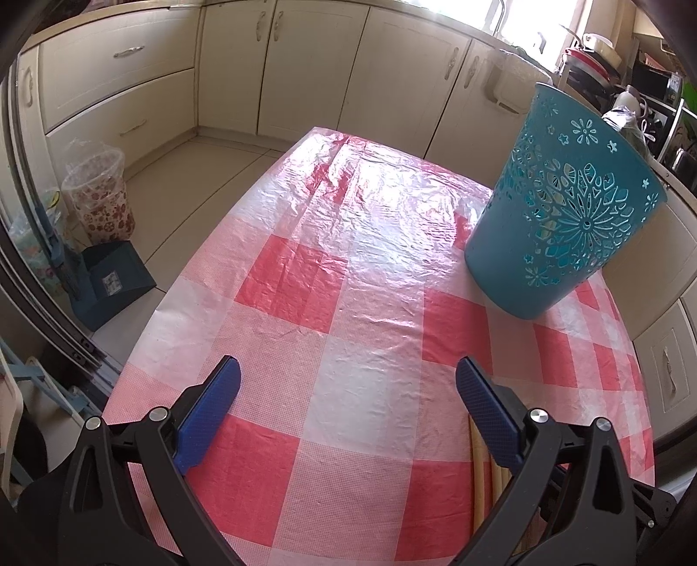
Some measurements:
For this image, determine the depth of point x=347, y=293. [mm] 160 millimeters.
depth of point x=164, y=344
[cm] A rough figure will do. 11 centimeters.
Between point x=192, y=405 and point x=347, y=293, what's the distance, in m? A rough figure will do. 0.11 meters.
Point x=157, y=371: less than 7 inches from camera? Yep.
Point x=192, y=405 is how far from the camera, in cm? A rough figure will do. 7 centimeters.
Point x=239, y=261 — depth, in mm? 152 millimeters.
